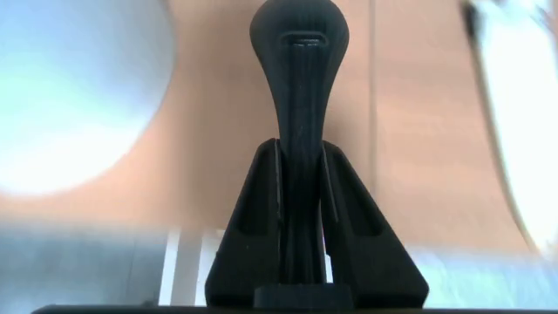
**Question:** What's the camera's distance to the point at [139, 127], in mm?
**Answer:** approx. 170 mm

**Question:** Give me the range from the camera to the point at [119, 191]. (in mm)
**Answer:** approx. 163 mm

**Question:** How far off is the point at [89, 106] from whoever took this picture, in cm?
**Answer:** approx. 17 cm

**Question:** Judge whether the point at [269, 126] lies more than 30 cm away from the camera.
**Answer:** no

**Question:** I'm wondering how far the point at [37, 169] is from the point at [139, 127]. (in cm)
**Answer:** approx. 6 cm

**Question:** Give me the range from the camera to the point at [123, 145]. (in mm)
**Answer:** approx. 168 mm

